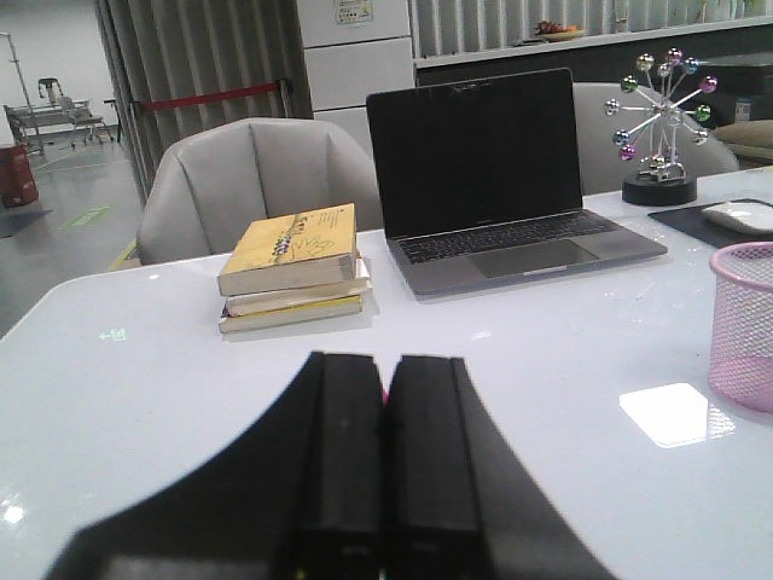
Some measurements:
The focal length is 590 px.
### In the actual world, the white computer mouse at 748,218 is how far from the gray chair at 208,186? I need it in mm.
880

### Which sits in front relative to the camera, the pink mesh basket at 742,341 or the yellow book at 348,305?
pink mesh basket

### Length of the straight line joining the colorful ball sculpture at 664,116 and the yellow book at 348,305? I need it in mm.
565

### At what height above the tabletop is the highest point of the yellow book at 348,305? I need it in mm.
15

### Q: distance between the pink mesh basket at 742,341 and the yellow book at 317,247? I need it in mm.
415

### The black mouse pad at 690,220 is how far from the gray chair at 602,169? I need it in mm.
380

